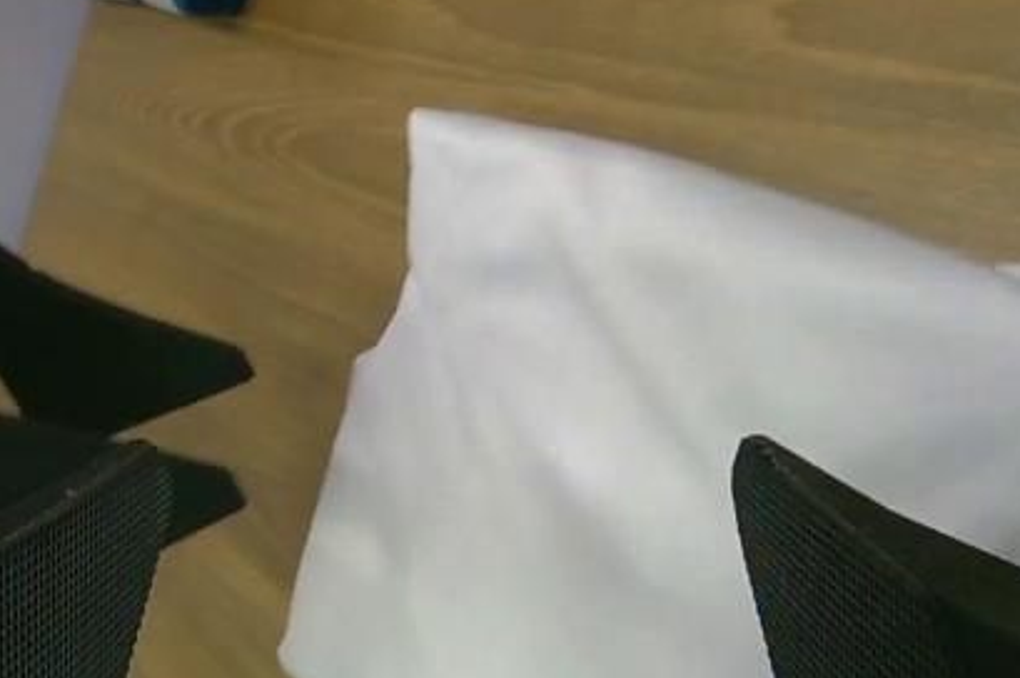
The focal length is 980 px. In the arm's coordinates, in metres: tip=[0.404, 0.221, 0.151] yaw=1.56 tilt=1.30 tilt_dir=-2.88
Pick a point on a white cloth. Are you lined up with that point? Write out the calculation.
White cloth: pixel (522, 619)
Where the gripper would land if lowered vertically: (835, 527)
Offset right in the image ≈ -0.074 m
Offset up in the image ≈ -0.020 m
Image right, in the arm's axes = (cos(yaw), sin(yaw)) = (cos(1.56), sin(1.56)) = (0.011, 1.000)
Image up, in the arm's axes = (-sin(yaw), cos(yaw)) = (-1.000, 0.011)
Move = offset right · image right + offset up · image up = -0.074 · (0.011, 1.000) + (-0.020) · (-1.000, 0.011) = (0.019, -0.074) m
Goal = tip + move = (0.404, 0.221) + (0.019, -0.074) = (0.423, 0.147) m
Distance to move = √(0.019² + (-0.074)²) = 0.076 m
Lined up (within 0.02 m)? 0.076 ≥ 0.02, so no
